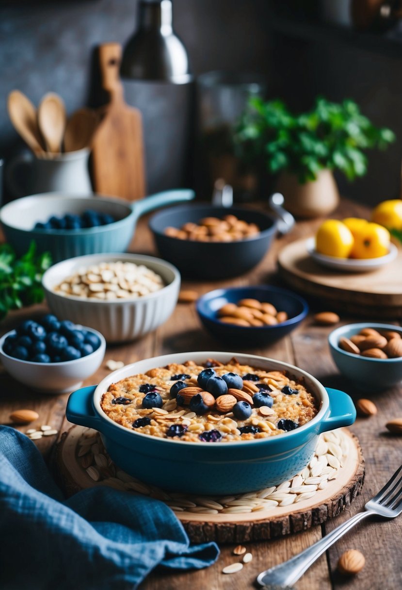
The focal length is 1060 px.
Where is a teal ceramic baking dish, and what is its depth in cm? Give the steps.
Position in the image: (210, 457)
Endpoints: (68, 419), (349, 424)
Apparent span = sqrt((349 - 68)^2 + (424 - 419)^2) = 281 px
True span: about 23.3 cm
Depth = focal length * true span / apparent span = 1060 * 23.3 / 281 = 87.9 cm
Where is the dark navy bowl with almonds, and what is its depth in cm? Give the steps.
Position in the image: (245, 332)
Endpoints: (199, 315), (308, 311)
Apparent span = sqrt((308 - 199)^2 + (315 - 311)^2) = 109 px
True span: about 12.2 cm
Depth = focal length * true span / apparent span = 1060 * 12.2 / 109 = 118.6 cm
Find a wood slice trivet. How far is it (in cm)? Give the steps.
Position in the image: (226, 522)
Endpoints: (56, 475), (344, 508)
Apparent span = sqrt((344 - 56)^2 + (508 - 475)^2) = 290 px
True span: about 24.3 cm
Depth = focal length * true span / apparent span = 1060 * 24.3 / 290 = 88.8 cm
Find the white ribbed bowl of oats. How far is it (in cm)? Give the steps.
Position in the image: (114, 292)
Endpoints: (44, 289), (177, 296)
Apparent span = sqrt((177 - 44)^2 + (296 - 289)^2) = 133 px
True span: about 14.5 cm
Depth = focal length * true span / apparent span = 1060 * 14.5 / 133 = 115.6 cm
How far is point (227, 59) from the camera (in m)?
1.698
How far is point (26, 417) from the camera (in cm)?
101.3
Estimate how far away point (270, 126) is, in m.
1.537
